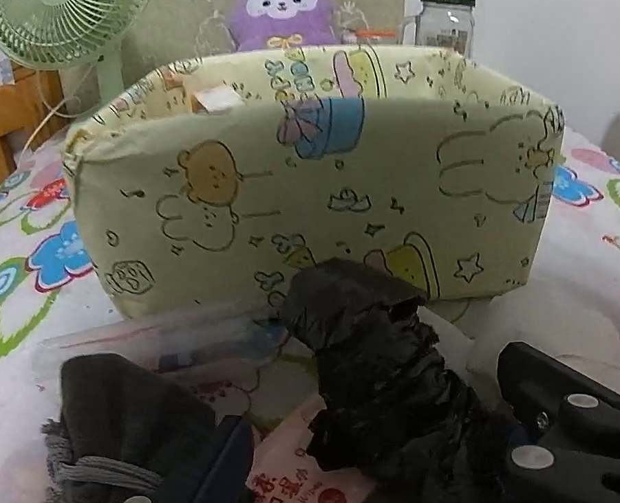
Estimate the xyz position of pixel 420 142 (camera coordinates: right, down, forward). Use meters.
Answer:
(0.037, -0.039, 0.141)

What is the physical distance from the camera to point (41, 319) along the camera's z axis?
0.696 feet

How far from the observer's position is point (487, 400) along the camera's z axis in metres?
0.121

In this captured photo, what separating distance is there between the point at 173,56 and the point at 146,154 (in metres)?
0.565

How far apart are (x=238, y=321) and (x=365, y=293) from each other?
0.059m

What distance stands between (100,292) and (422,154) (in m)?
0.189

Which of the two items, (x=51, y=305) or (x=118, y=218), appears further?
(x=51, y=305)

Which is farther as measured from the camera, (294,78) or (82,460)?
(294,78)

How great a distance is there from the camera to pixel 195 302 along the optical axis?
0.583 feet

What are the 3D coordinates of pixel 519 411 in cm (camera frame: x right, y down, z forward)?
(5.1, 3.9, 9.0)

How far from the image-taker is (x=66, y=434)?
10.5 centimetres

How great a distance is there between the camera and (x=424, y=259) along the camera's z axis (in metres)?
0.172

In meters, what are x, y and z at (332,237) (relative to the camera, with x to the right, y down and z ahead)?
(0.008, -0.005, 0.163)

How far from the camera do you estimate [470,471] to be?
9.6 centimetres

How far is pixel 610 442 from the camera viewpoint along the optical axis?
57 millimetres

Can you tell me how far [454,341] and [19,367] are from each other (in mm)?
216

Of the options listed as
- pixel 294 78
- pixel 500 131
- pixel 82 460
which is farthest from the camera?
pixel 294 78

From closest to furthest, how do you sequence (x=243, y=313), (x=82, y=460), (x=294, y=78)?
(x=82, y=460), (x=243, y=313), (x=294, y=78)

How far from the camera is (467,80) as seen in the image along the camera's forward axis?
21.9cm

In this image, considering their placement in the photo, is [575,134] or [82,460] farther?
[575,134]

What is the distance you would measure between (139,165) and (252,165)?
4.0 centimetres

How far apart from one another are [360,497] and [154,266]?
0.379ft

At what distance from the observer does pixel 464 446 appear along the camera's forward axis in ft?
0.334
